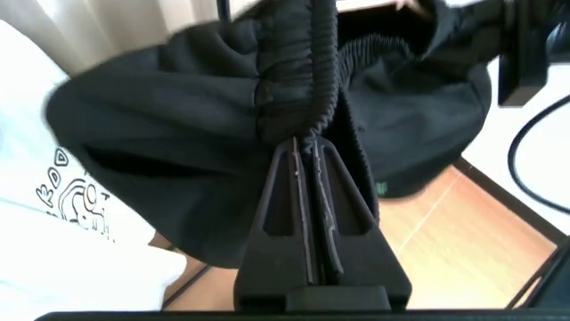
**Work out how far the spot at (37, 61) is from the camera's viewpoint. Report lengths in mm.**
474 millimeters

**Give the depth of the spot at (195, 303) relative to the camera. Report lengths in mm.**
1158 millimeters

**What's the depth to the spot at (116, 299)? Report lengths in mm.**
558 millimeters

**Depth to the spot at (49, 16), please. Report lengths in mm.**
493 millimeters

